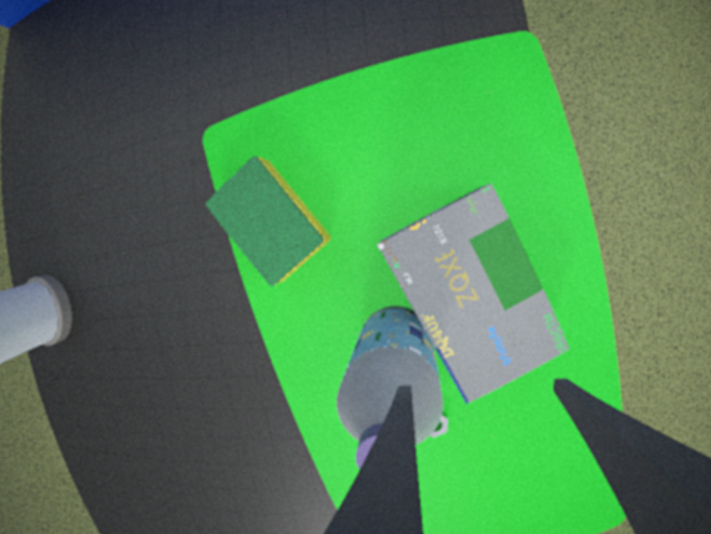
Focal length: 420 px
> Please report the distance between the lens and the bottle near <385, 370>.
24.4 cm.
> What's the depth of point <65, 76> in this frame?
40.9 cm.
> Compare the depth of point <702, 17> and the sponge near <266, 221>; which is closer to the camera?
The sponge near <266, 221>.
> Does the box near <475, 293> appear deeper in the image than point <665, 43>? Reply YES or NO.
NO.
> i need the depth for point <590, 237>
35.9 cm.
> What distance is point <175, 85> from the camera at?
39.3 cm.
